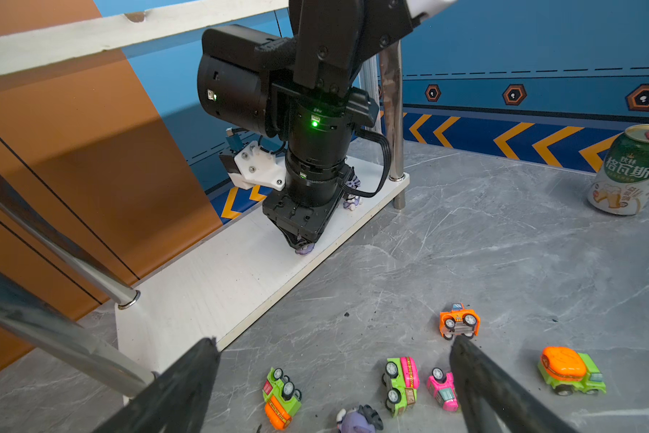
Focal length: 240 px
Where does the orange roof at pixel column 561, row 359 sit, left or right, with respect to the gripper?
Right
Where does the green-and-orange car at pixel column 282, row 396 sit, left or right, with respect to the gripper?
Left
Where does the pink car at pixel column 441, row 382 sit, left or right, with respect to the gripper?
Right
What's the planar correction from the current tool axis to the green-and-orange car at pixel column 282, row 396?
Left by 5.4 cm and down by 20.3 cm
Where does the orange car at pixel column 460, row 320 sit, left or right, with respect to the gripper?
Right
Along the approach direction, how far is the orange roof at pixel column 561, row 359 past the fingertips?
~8.5 cm
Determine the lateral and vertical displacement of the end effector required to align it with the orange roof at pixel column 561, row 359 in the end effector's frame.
Right by 22.3 cm and down by 13.6 cm
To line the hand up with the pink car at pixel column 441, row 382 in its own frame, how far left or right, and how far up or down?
Right by 11.3 cm and down by 16.9 cm
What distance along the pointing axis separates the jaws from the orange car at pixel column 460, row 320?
~14.0 cm
